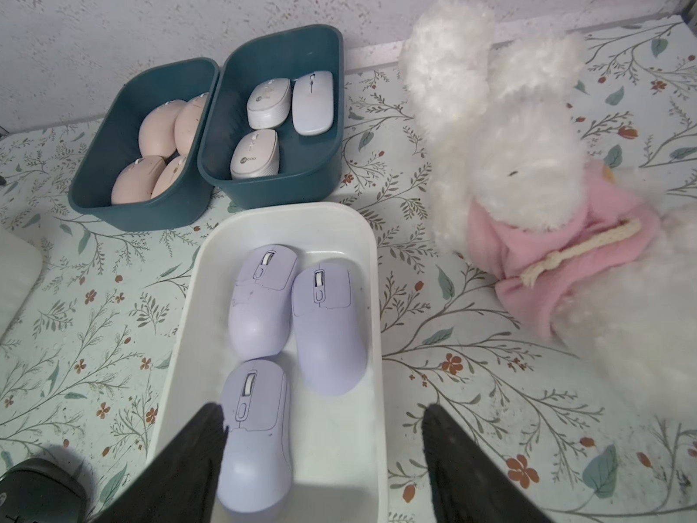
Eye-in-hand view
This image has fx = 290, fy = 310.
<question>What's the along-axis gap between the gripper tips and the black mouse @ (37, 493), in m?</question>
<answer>0.07m</answer>
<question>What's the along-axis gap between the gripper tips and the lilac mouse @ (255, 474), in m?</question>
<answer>0.06m</answer>
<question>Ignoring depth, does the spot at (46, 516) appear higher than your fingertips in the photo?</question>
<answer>No</answer>
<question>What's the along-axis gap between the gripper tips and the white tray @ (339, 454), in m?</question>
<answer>0.08m</answer>
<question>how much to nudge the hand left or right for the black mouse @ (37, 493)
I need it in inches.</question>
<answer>10in left</answer>
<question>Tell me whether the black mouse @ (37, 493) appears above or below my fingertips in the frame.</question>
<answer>Below</answer>
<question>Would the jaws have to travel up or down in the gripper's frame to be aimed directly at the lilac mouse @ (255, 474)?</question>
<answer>Down</answer>
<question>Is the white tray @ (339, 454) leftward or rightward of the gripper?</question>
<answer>Right</answer>
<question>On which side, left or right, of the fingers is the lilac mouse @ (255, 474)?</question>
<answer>Left</answer>
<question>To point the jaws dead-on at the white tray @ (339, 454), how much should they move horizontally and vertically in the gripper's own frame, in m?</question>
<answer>0.01m right, then 0.15m down</answer>
